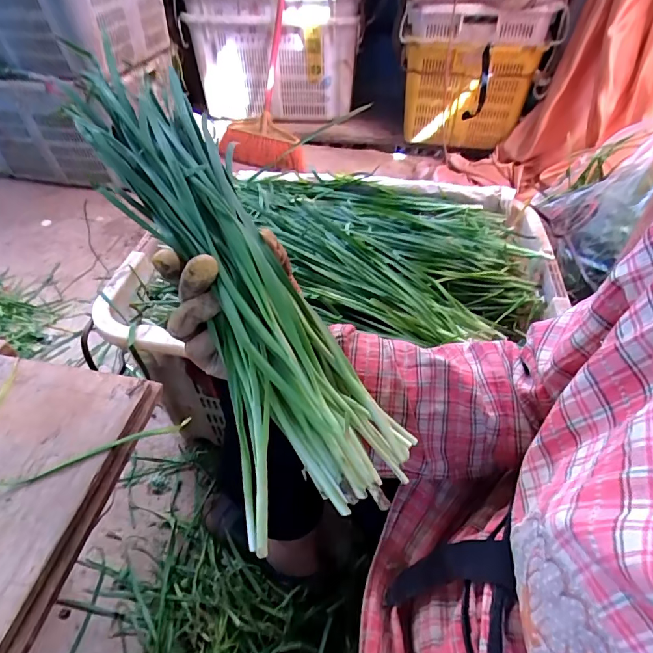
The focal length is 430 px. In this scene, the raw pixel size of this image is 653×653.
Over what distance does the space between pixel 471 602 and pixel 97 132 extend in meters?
0.451

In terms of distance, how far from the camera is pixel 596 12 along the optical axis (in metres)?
1.161

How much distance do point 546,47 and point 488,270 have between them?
1083 millimetres

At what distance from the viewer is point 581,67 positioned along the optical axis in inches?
48.90

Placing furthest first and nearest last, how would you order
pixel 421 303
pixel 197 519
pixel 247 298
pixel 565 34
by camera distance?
pixel 565 34 → pixel 197 519 → pixel 421 303 → pixel 247 298

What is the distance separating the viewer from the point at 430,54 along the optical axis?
1351 mm

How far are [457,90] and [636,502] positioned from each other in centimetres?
156.5

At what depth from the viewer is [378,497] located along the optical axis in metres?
0.234

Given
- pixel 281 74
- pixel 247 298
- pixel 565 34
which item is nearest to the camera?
pixel 247 298

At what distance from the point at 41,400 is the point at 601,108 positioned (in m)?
1.542

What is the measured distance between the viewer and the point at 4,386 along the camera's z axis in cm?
46.0

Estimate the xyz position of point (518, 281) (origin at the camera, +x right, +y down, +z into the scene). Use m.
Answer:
(0.299, -0.070, 0.661)

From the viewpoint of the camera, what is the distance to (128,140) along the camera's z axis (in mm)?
350

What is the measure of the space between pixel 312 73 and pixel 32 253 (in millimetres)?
1287

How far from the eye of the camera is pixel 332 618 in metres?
0.602

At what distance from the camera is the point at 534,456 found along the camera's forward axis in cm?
27.1

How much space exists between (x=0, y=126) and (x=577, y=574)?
1757 millimetres

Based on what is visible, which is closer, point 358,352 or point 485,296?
point 358,352

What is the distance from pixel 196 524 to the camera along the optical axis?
2.373 ft

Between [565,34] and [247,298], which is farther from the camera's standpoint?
[565,34]

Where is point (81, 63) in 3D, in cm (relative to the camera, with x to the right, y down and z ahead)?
(-66.4, -71.4, 115.5)

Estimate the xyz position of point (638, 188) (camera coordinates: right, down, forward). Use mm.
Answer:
(516, -229, 704)

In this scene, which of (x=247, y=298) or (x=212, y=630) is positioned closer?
(x=247, y=298)
